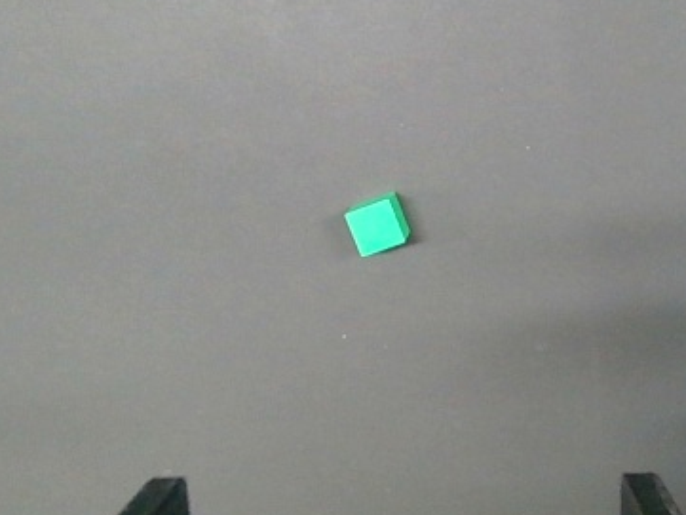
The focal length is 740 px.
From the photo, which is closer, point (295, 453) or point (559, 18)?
point (559, 18)

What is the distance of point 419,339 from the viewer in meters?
0.601

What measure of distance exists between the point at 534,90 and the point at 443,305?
183 mm

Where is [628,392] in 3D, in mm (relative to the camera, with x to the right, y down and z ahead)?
(233, 111, 579)

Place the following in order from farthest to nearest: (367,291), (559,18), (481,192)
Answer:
(367,291), (481,192), (559,18)

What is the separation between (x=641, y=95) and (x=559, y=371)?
22.8cm

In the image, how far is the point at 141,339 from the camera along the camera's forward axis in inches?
25.54

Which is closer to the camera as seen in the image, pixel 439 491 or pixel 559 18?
pixel 559 18

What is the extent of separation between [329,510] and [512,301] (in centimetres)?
24.9

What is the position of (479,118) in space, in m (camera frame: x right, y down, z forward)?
(0.104, -0.105, 0.549)

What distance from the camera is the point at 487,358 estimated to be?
0.594 m

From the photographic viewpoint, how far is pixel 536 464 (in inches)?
23.99

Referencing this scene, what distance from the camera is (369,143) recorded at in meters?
0.570

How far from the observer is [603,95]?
52.7 cm

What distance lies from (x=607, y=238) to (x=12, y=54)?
48.3cm

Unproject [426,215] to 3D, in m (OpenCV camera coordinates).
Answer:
(0.066, -0.033, 0.576)

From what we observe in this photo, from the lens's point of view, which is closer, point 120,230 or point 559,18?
point 559,18

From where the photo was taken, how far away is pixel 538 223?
22.03 inches

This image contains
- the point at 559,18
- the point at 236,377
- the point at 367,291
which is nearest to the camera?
the point at 559,18

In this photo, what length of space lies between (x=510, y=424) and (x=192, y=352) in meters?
0.272

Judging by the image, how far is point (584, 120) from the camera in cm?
53.4

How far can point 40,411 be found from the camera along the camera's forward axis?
684 mm

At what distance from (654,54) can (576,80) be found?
6.0 centimetres
